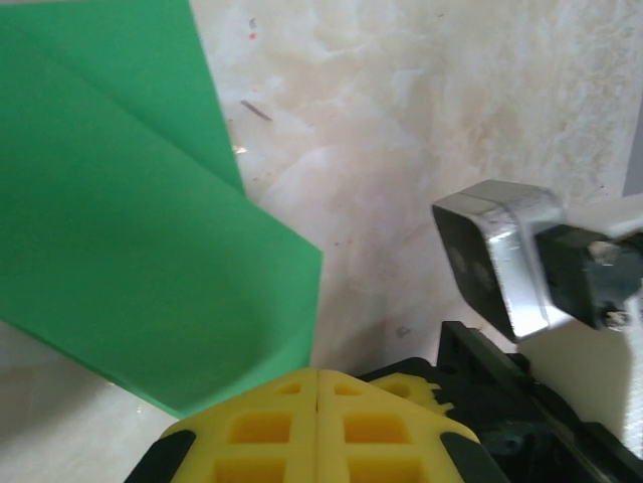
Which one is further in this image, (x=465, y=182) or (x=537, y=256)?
(x=465, y=182)

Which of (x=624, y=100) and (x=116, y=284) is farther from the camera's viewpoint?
(x=624, y=100)

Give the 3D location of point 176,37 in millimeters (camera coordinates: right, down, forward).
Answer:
(-31, -46, 87)

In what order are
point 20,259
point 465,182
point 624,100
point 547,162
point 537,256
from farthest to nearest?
point 624,100
point 547,162
point 465,182
point 537,256
point 20,259

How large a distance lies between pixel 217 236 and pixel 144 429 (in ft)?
0.176

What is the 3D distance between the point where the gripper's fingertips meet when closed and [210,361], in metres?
0.030

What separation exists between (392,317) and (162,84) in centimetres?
13.0

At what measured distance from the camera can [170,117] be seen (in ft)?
0.295

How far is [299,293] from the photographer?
4.88 inches

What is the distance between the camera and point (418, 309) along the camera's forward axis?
0.190 m

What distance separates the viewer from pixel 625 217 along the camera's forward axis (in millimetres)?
90

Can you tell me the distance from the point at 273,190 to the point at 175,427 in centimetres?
6.9

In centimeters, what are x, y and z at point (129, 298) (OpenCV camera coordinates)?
(-4.2, 1.2, 8.8)

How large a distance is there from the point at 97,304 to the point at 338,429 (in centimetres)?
5.7

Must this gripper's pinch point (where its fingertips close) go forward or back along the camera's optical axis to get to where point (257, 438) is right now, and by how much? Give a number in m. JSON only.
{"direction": "back", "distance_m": 0.021}

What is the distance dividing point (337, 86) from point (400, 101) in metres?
0.035

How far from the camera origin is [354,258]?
0.486 ft

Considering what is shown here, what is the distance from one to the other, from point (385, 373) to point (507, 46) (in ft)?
0.580

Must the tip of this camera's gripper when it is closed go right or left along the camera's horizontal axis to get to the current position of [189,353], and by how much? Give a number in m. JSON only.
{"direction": "left", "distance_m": 0.033}

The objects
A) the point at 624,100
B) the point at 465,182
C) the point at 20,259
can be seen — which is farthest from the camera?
the point at 624,100

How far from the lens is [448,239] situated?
130 mm

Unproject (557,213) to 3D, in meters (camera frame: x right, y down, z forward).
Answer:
(0.058, -0.007, 0.094)

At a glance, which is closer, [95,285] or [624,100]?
[95,285]

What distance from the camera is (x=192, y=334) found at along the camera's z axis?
9.9cm

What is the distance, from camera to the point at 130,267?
87mm

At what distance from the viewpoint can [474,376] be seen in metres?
0.130

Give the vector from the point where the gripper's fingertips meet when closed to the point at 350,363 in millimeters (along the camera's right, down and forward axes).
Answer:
(13, 14, 66)
